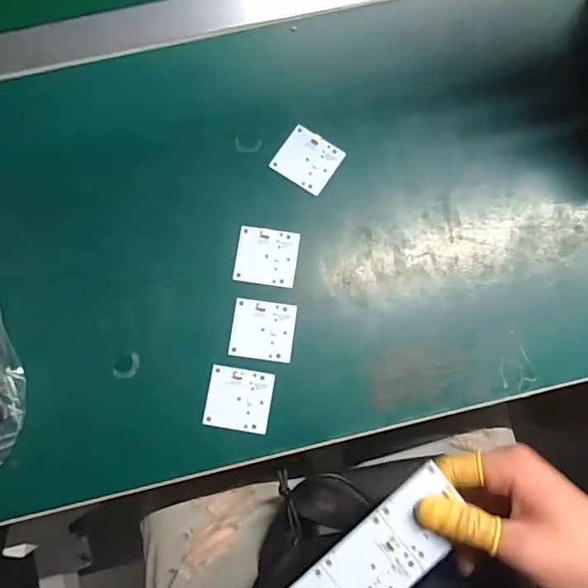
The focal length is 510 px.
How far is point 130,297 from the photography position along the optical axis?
1.293ft

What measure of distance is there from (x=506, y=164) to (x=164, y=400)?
1.073 feet

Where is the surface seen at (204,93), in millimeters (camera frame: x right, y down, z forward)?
(-74, -166, 421)

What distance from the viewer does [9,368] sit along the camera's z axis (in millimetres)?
378

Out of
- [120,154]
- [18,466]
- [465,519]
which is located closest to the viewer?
[465,519]

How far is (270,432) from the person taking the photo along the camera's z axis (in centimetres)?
37.5

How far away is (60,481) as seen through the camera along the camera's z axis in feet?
1.21

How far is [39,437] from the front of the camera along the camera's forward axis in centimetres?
37.6

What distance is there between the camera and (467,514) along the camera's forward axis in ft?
0.94

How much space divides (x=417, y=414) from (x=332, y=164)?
207 millimetres

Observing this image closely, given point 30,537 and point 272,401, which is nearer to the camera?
point 272,401

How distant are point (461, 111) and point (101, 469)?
15.61 inches

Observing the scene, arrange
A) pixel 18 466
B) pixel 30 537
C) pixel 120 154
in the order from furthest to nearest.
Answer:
1. pixel 30 537
2. pixel 120 154
3. pixel 18 466

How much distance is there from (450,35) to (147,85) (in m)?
0.26

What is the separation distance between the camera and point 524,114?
41.3 centimetres

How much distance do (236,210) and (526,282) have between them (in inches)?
9.23

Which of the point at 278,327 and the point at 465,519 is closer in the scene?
the point at 465,519

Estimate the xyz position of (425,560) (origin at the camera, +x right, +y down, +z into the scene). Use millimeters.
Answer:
(77, 157, 298)

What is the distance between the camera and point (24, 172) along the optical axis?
15.91 inches

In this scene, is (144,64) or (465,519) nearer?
(465,519)

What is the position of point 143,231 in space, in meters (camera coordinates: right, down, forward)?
(-0.119, -0.049, 0.401)

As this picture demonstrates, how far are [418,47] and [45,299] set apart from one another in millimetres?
365

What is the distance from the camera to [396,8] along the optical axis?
1.405 feet
